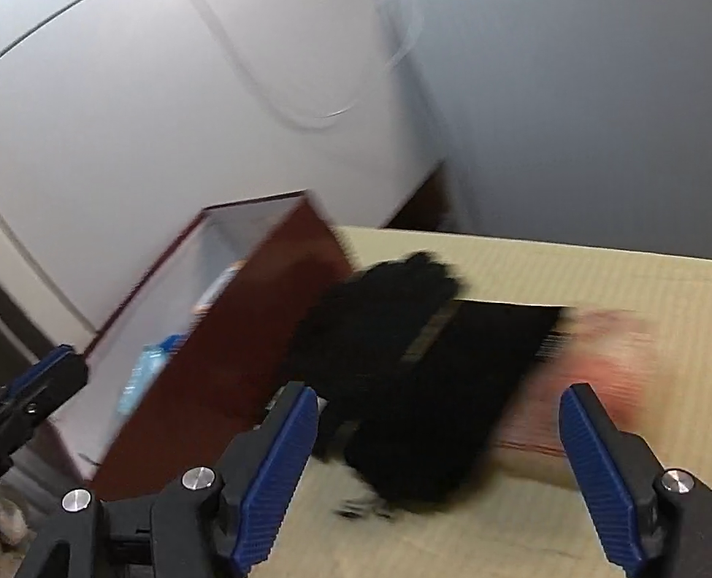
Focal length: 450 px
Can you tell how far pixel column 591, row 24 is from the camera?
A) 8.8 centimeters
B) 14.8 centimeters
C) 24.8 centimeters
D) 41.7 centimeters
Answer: D) 41.7 centimeters
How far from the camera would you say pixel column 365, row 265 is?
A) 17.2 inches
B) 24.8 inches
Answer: A) 17.2 inches
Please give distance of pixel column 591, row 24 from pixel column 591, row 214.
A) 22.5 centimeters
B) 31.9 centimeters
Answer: B) 31.9 centimeters
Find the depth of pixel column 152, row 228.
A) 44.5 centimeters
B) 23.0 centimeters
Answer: A) 44.5 centimeters
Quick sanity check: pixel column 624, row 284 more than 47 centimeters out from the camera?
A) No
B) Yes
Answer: A) No
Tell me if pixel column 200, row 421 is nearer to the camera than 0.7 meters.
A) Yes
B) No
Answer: A) Yes
